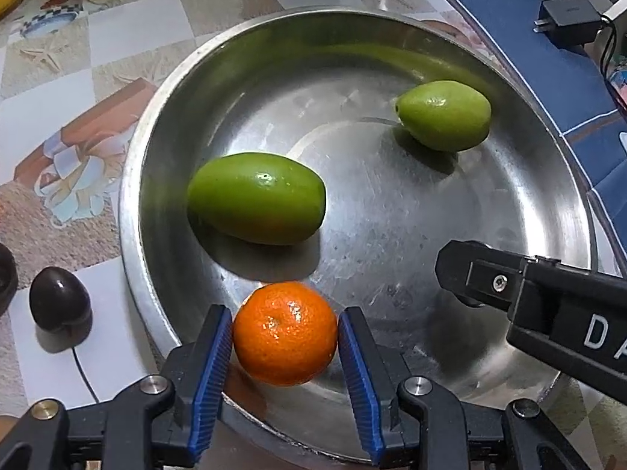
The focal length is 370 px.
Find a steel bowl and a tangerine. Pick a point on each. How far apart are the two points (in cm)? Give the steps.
Steel bowl: at (570, 180), depth ≈ 16.4 cm
Tangerine: at (285, 333), depth ≈ 11.2 cm
Difference in the image plane ≈ 17.5 cm
Depth difference = 16.4 - 11.2 = 5.2 cm
Total distance = sqrt(difference in the image plane^2 + depth difference^2) = sqrt(17.5^2 + 5.2^2) = 18.3 cm
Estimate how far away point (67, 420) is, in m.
0.06
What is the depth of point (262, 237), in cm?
14.6
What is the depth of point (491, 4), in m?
0.28
